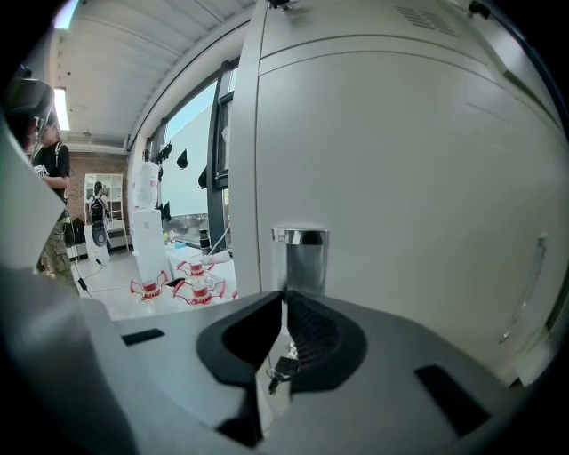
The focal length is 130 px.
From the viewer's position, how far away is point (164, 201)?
1673 mm

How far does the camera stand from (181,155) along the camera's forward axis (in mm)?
1294

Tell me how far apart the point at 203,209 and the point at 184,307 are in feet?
3.629

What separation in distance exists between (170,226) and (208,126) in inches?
58.88

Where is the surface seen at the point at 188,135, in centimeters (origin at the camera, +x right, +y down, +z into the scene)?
(-117.3, -111.6, 126.1)

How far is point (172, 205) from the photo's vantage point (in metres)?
1.578

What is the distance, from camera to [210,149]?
994 millimetres

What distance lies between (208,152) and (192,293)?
1.117 meters

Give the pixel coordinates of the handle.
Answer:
(302, 259)

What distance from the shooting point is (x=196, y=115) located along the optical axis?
1178 millimetres

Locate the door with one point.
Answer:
[409,196]

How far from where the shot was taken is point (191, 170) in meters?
1.277

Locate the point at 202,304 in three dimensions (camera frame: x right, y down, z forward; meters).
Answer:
(-0.311, 0.299, 0.422)

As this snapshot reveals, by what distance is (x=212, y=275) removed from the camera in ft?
2.039

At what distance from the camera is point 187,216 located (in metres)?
1.420

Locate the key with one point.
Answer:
(284, 367)

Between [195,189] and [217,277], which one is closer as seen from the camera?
[217,277]

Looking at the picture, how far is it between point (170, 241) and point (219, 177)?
117.0 centimetres
